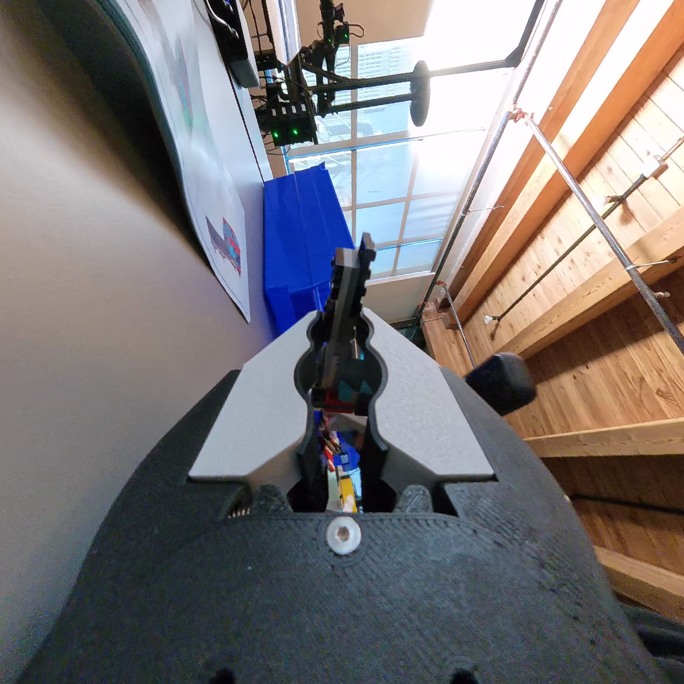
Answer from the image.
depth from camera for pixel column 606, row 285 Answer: Its depth is about 2.33 m.
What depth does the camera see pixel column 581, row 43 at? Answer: Somewhere near 2.13 m.
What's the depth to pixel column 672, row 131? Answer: Close to 1.99 m.
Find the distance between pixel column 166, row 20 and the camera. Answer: About 0.11 m.
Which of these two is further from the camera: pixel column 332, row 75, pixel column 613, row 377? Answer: Pixel column 613, row 377 is the more distant one.
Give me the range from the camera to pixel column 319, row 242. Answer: It's 0.33 m away.
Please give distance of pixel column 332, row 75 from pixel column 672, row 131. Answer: That's roughly 2.43 m.
